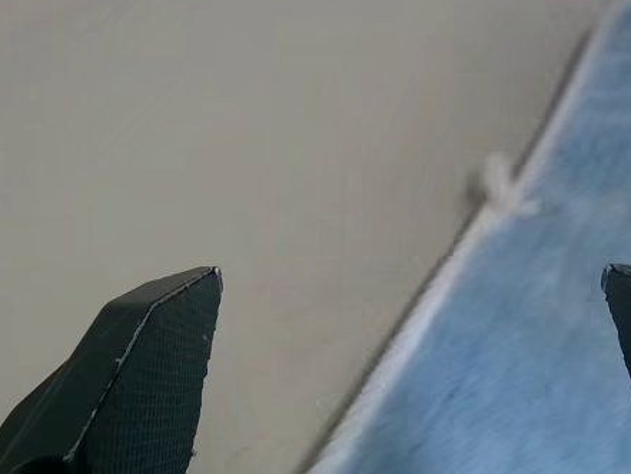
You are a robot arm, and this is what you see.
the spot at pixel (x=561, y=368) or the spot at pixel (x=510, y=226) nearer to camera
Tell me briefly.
Pretty sure it's the spot at pixel (x=561, y=368).
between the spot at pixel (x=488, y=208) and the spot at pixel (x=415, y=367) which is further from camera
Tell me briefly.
Probably the spot at pixel (x=488, y=208).
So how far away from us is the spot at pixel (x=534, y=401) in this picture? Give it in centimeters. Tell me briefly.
Maybe 15.8cm.
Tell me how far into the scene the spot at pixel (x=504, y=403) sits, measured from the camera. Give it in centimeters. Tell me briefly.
Its depth is about 15.9cm.
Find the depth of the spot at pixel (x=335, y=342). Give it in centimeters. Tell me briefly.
Somewhere near 19.0cm.
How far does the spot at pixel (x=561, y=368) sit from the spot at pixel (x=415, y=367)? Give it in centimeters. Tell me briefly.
My estimate is 4.4cm.
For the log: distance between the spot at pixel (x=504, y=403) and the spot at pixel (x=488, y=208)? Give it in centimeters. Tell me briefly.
I'd say 8.5cm.
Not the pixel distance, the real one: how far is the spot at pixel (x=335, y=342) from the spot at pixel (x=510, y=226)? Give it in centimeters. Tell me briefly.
That's roughly 7.9cm.
